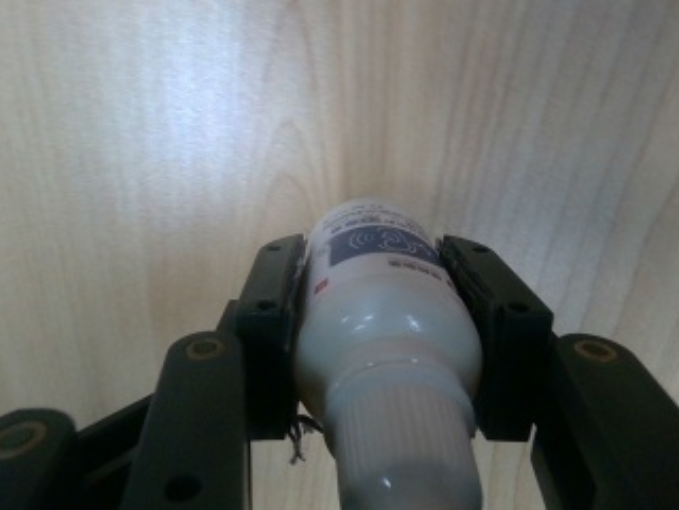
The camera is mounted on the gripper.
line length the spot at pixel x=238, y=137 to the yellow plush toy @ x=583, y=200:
Not in view
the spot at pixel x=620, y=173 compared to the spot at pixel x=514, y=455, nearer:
The spot at pixel x=620, y=173
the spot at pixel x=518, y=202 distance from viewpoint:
139 mm
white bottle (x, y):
x=387, y=328
